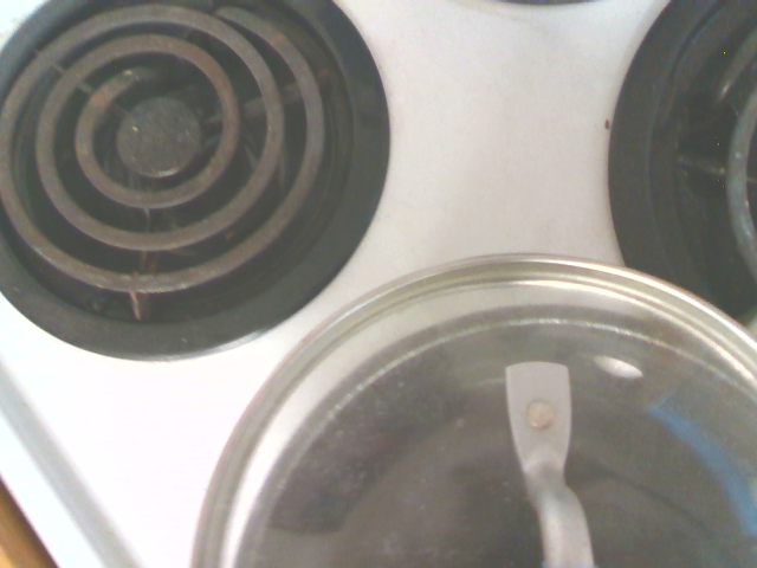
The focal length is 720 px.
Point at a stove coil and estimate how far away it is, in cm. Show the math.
Position in the image: (155, 131)
Endpoints: (27, 246), (293, 43)
Span in pixels = sqrt((293 - 27)**2 + (246 - 43)**2) = 335 px
Actual span ~ 13.5 cm
Depth = focal length * actual span / span in pixels = 720 * 13.5 / 335 = 29.0 cm
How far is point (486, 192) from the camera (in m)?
0.291
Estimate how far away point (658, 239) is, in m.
0.273
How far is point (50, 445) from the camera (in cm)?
28.2
